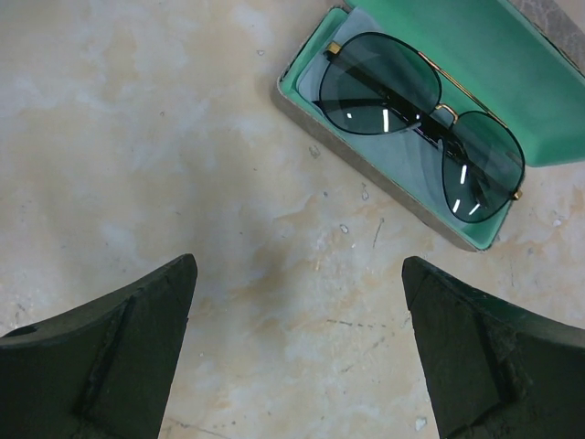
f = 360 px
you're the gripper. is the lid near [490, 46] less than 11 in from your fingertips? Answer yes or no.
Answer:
Yes
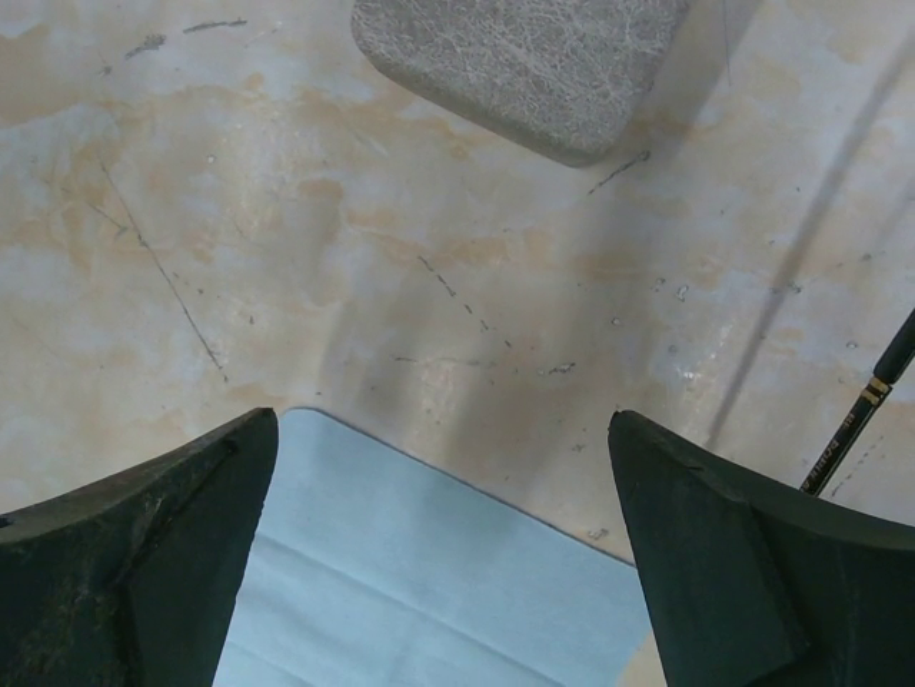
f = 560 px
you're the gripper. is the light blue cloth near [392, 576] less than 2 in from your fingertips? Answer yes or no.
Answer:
No
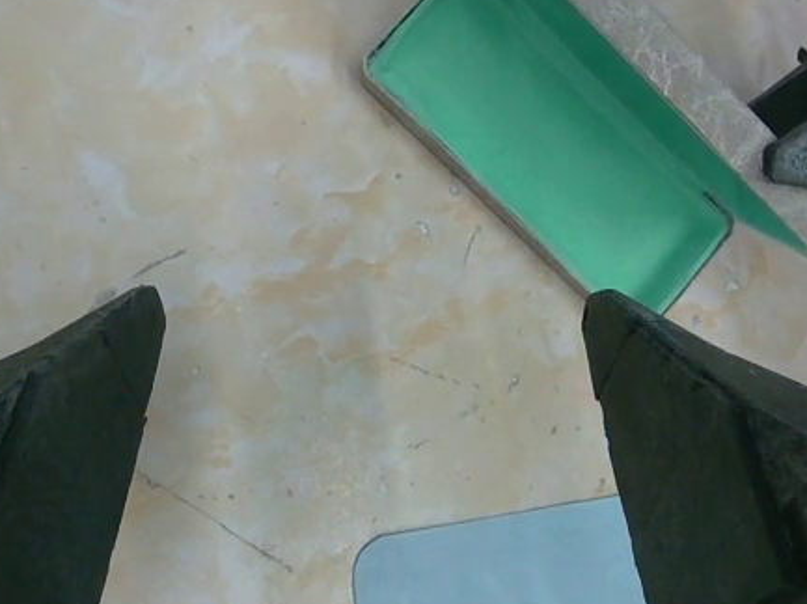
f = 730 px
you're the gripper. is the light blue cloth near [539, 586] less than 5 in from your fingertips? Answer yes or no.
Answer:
No
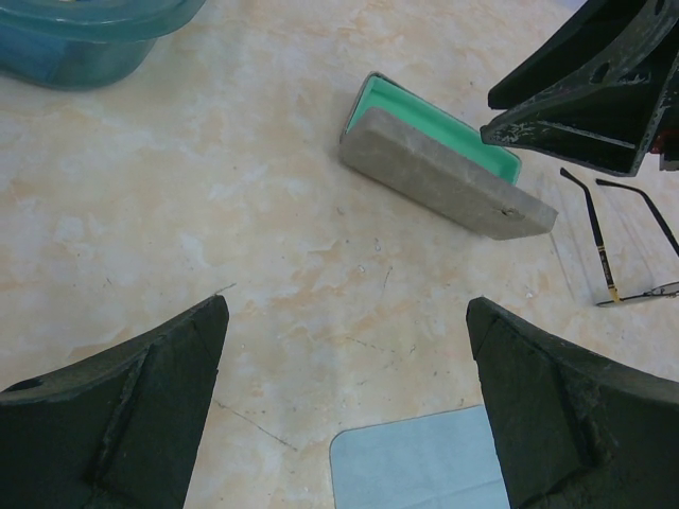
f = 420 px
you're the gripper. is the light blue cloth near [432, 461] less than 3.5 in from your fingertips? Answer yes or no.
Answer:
No
